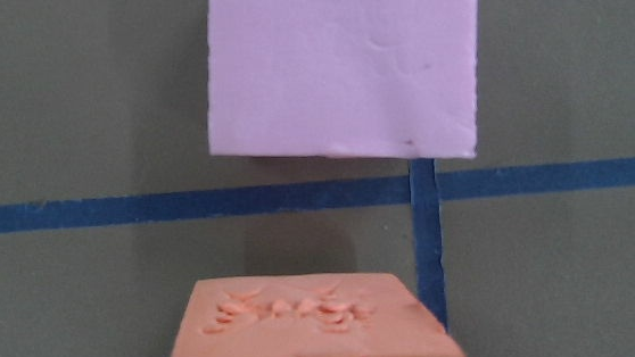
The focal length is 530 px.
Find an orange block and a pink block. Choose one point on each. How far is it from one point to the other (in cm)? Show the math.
Orange block: pixel (316, 341), depth ~ 11.4 cm
Pink block: pixel (341, 28), depth ~ 12.2 cm
Gap in the image plane ~ 7.0 cm
Depth gap = 12.2 - 11.4 = 0.8 cm
Total distance = sqrt(gap in the image plane**2 + depth gap**2) = sqrt(7.0**2 + 0.8**2) = 7.0 cm
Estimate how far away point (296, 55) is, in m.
0.122
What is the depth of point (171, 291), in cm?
18.2
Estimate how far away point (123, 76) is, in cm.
18.1
